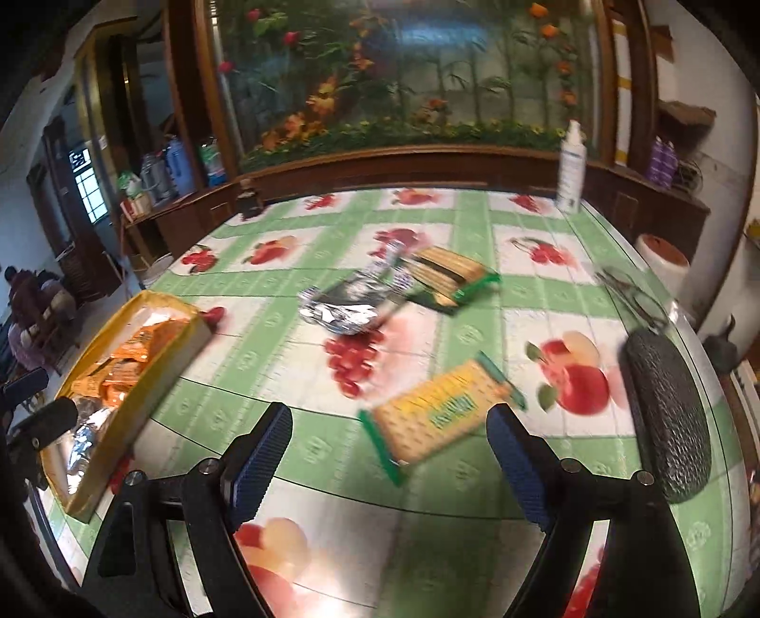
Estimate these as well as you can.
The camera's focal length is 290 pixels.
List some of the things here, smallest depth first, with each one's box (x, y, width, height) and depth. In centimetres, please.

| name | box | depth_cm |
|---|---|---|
| yellow biscuit packet | [359, 352, 167, 132] | 17.6 |
| orange snack packet | [147, 319, 42, 44] | 25.6 |
| crumpled silver foil wrapper | [298, 241, 116, 94] | 26.1 |
| yellow biscuit packet | [405, 246, 95, 59] | 26.8 |
| white plastic container | [556, 120, 31, 93] | 35.3 |
| small brown bottle | [236, 178, 30, 42] | 57.1 |
| blue plastic bottle | [166, 137, 31, 59] | 112.5 |

